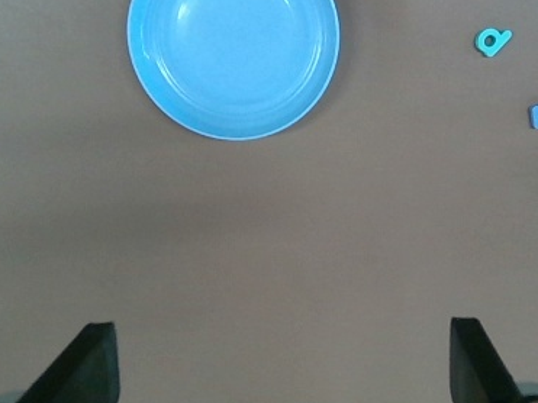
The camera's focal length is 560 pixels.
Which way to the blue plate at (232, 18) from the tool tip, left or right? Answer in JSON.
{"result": "left"}
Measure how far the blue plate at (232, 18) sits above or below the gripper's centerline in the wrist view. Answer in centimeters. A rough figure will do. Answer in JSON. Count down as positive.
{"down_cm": -12}
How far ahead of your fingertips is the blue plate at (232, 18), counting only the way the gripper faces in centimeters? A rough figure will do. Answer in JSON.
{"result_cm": 39}
